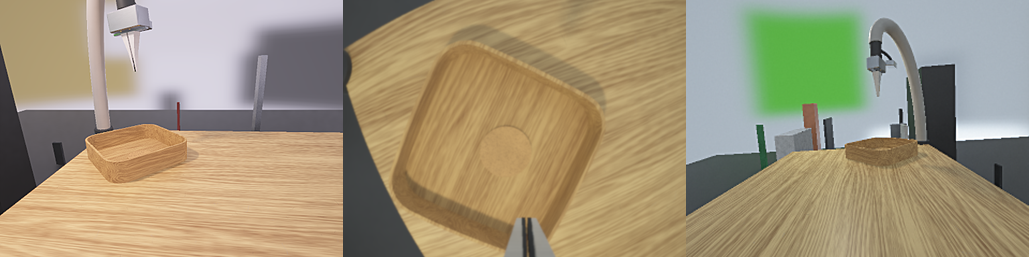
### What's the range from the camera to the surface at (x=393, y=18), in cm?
115.6 centimetres

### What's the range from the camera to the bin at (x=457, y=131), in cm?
40.3 centimetres

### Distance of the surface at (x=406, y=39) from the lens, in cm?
38.5 centimetres

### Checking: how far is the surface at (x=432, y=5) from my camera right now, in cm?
38.3 centimetres

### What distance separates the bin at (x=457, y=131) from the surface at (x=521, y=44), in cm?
18.3 centimetres

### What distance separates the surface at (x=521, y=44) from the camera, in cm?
40.1 centimetres

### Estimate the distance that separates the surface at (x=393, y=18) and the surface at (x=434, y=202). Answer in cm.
118.4 centimetres

